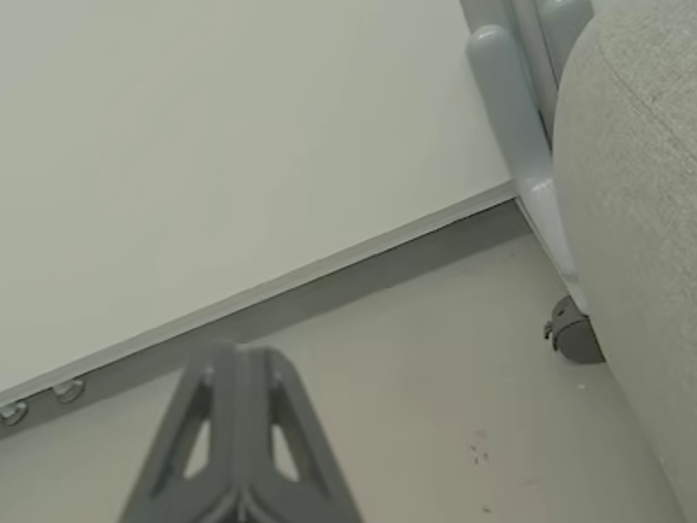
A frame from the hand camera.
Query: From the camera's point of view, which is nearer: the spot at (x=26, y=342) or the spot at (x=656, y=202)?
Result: spot at (x=656, y=202)
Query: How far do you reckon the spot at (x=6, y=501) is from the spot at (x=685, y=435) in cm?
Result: 82.3
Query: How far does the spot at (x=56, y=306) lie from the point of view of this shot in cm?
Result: 92.9
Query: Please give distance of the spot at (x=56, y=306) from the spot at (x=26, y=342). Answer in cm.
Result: 6.8
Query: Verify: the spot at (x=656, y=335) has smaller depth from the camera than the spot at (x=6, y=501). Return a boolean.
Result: True
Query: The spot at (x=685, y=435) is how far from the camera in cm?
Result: 40.4
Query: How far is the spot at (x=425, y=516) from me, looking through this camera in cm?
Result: 72.3
